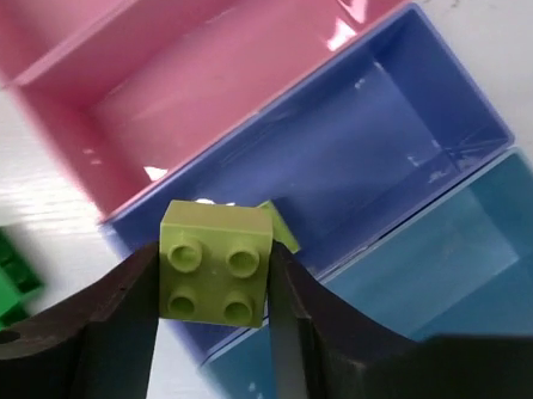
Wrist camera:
Looking at the green brick at (214, 245), how wide is it?
Answer:
30 mm.
I'd like the distance from the camera to the green brick at (214, 245).
Answer:
132 mm.
